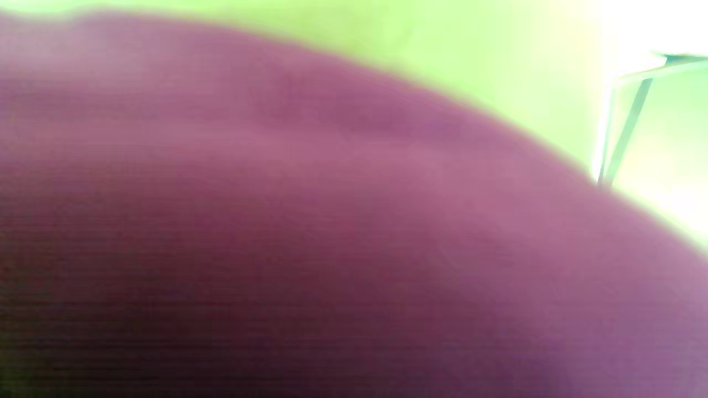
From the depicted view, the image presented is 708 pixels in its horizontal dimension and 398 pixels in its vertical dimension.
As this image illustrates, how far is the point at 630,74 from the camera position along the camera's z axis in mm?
400

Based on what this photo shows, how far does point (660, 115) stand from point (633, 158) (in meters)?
0.06

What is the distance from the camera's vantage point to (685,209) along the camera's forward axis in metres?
0.36

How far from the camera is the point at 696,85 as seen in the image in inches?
14.26

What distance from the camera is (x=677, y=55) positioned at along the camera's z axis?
0.36 metres

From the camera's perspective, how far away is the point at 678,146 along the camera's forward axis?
14.51 inches

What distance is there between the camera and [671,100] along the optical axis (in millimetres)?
375

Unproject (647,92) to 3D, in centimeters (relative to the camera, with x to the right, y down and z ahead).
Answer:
(38.2, -13.4, 38.9)

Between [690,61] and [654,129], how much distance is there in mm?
87

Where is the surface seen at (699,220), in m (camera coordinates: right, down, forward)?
(0.407, 0.031, 0.350)

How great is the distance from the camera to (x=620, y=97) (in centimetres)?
40.5

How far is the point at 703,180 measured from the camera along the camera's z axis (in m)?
0.35

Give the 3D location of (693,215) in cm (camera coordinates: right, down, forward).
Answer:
(40.3, 2.6, 35.3)

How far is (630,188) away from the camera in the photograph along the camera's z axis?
38.9 centimetres
